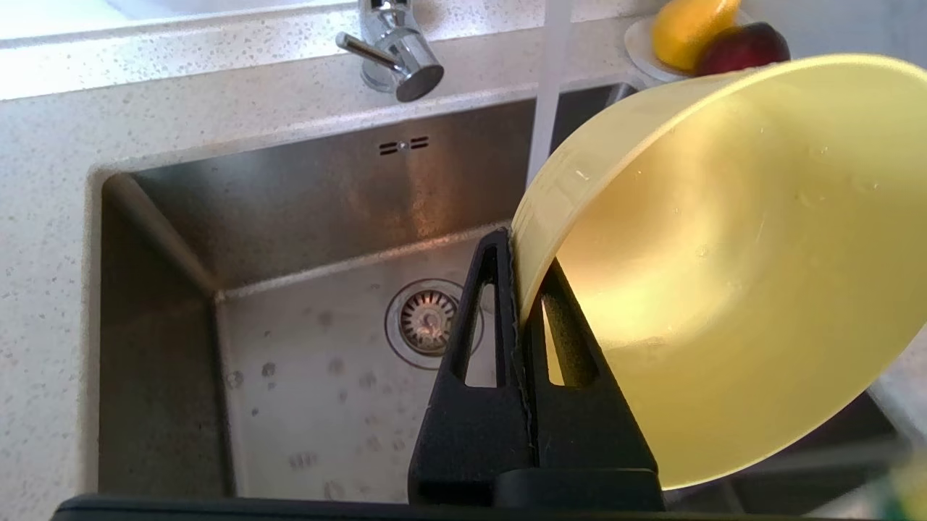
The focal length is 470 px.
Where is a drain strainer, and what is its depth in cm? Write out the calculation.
Position in the image: (423, 306)
Edges: (407, 361), (431, 279)
Apparent size = sqrt((431 - 407)^2 + (361 - 279)^2) = 85 px
True size ≈ 10.0 cm
Depth = focal length * true size / apparent size = 470 * 10.0 / 85 = 55.3 cm
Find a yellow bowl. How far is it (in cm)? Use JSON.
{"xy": [712, 319], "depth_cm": 18.2}
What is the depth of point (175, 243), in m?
0.44
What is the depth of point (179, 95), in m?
0.40
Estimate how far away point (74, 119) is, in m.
0.38
